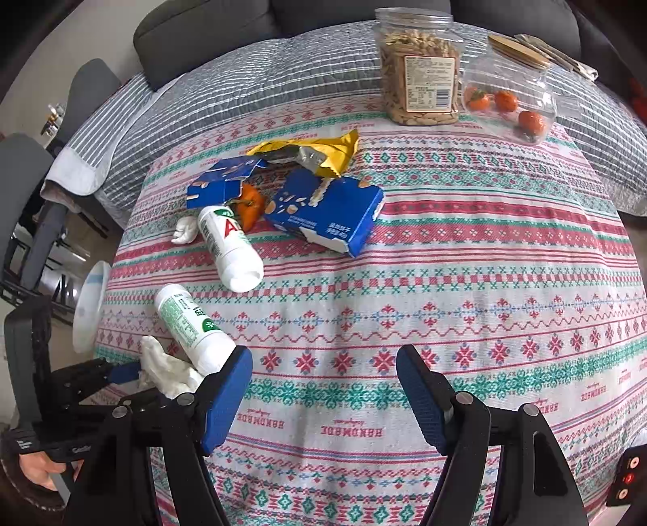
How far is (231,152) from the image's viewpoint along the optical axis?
0.991 ft

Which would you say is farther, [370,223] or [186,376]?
[370,223]

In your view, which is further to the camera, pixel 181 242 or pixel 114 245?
pixel 114 245

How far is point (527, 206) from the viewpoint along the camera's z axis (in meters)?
0.173

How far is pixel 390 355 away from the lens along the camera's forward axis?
160 millimetres

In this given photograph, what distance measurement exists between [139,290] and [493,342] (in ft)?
1.228

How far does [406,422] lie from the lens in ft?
0.460

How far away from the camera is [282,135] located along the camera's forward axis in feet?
0.945

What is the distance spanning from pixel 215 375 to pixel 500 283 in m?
0.195

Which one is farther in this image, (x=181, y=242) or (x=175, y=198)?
(x=175, y=198)

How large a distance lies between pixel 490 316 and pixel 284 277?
0.167 m

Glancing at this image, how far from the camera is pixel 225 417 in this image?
0.078 m

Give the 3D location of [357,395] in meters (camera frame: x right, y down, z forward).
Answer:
(0.021, 0.074, 0.155)

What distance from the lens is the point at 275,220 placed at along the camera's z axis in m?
0.205

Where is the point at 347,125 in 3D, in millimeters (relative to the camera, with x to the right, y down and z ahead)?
(27, -198, 264)

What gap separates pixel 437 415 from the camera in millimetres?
68

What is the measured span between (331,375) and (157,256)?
0.258 metres

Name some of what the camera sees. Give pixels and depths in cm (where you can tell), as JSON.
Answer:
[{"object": "white plastic bin", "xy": [89, 307]}, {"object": "torn blue cardboard carton", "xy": [327, 218], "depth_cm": 18.5}, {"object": "opened yellow foil wrapper", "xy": [321, 147], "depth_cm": 20.7}]
